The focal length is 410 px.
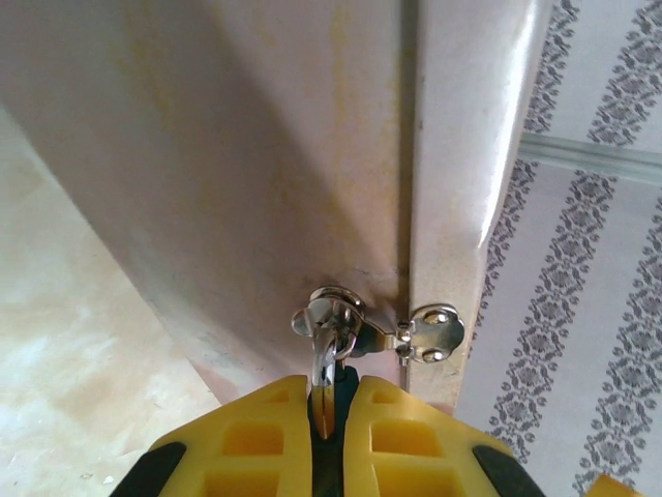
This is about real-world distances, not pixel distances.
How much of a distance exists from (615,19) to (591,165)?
0.286 meters

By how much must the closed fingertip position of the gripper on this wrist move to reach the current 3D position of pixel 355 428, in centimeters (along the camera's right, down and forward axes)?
(0.4, -0.4, -2.5)

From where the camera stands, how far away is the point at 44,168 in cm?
13.5

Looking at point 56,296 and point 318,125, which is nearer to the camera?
point 318,125

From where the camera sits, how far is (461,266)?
2.93 inches

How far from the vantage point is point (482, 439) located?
2.58 inches

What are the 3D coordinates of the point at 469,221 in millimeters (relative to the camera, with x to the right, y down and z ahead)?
(24, -5, 67)

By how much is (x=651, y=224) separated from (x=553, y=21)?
1.261 ft

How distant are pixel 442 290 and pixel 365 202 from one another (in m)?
0.025

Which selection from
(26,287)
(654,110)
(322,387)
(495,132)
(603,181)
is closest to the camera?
(495,132)

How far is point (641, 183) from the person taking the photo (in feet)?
2.336

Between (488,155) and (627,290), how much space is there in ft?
2.548

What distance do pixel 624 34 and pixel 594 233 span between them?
0.321 metres

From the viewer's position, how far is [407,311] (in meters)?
0.085

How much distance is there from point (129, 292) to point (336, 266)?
0.134m

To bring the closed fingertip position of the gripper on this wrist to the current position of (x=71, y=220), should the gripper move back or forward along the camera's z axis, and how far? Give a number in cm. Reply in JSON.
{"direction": "forward", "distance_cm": 5.5}

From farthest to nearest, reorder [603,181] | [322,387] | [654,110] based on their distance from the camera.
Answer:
[603,181] → [654,110] → [322,387]

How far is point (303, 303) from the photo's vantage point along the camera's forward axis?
95 mm

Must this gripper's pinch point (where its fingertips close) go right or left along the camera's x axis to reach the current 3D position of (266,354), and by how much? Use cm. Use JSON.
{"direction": "left", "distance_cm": 1.8}

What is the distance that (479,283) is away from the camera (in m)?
0.077

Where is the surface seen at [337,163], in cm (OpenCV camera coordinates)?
(0.2, -1.4, 6.5)

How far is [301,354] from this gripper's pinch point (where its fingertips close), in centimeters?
1.9

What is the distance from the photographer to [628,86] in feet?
1.965

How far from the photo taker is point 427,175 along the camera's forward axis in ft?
0.202

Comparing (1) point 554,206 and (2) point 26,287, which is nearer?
(2) point 26,287

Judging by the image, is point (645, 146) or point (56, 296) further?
point (645, 146)

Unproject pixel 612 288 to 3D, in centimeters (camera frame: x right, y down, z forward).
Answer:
(48.3, 6.1, 67.3)
